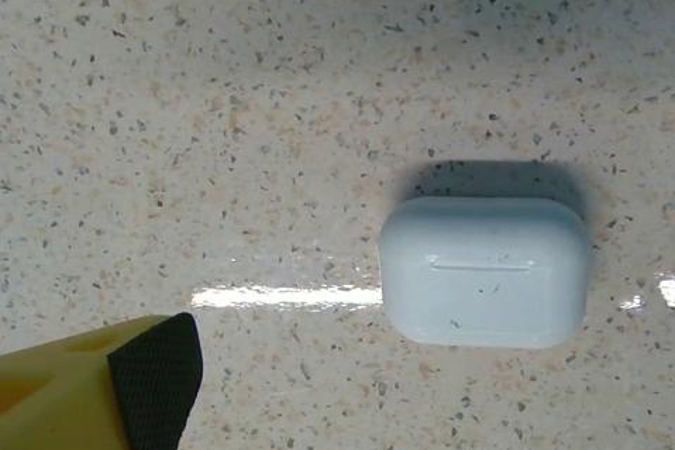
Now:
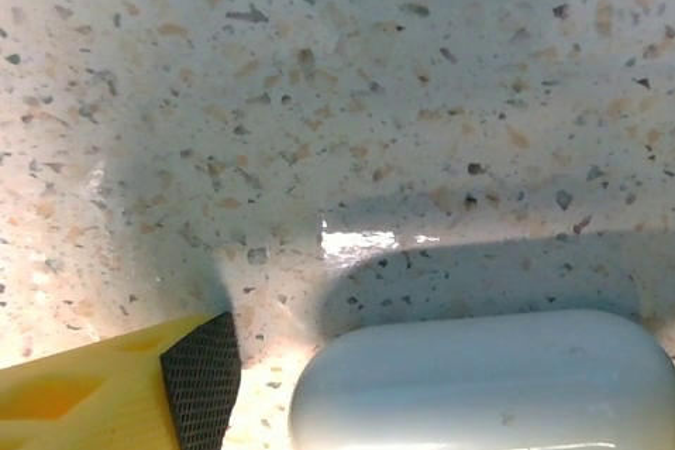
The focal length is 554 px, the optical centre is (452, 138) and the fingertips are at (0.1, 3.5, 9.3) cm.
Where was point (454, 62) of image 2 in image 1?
[488, 61]
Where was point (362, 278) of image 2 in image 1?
[426, 174]
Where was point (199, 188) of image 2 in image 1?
[351, 113]
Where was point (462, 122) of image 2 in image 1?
[488, 91]
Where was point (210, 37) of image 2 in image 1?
[374, 36]
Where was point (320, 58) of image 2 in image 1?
[424, 52]
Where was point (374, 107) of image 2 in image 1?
[446, 79]
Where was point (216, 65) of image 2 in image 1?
[373, 50]
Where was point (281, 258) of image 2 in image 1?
[385, 158]
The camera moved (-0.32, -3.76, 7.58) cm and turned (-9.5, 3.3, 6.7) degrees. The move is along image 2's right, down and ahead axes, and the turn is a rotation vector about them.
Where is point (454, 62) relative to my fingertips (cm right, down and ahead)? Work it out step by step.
In image 1: (488, 61)
Lens distortion: small
Without the rotation = (488, 61) rotated by (9.5, -3.3, -6.7) degrees = (442, -37)
Disparity in y = -37 − 62 = -99 px
Pixels from centre = -37 − 138 = -175 px
Depth = (focal length × move down − pixels from centre × move ahead) ÷ disparity = (554 × (-3.76) − (-175) × 7.58) ÷ (-99) = (-2083.04 − (-1326.5)) ÷ (-99) = -756.54 ÷ (-99) = 7.6 cm
Right of the camera = (x − centre x) × depth ÷ focal length = (454 − 452) × 7.6 ÷ 554 = 0.0 cm
Down from the camera = (y − centre y) × depth ÷ focal length = (62 − 138) × 7.6 ÷ 554 = -1.0 cm
From the fingertips = (right, down, depth) − fingertips = (0.0, -1.0, 7.6) − (0.1, 3.5, 9.3) = (-0.1, -4.5, -1.7) cm
If I closed now, would that point be between the fingertips? no
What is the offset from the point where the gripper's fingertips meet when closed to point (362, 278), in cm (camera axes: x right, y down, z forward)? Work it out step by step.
In image 1: (426, 174)
Lens distortion: small
Without the rotation = (426, 174) rotated by (9.5, -3.3, -6.7) degrees = (393, 87)
Disparity in y = 87 − 278 = -191 px
Pixels from centre = 87 − 138 = -51 px
Depth = (focal length × move down − pixels from centre × move ahead) ÷ disparity = (554 × (-3.76) − (-51) × 7.58) ÷ (-191) = (-2083.04 − (-386.58)) ÷ (-191) = -1696.46 ÷ (-191) = 8.9 cm
Right of the camera = (x − centre x) × depth ÷ focal length = (362 − 452) × 8.9 ÷ 554 = -1.4 cm
Down from the camera = (y − centre y) × depth ÷ focal length = (278 − 138) × 8.9 ÷ 554 = 2.2 cm
From the fingertips = (right, down, depth) − fingertips = (-1.4, 2.2, 8.9) − (0.1, 3.5, 9.3) = (-1.5, -1.3, -0.4) cm
If I closed now, would that point be between the fingertips? maybe
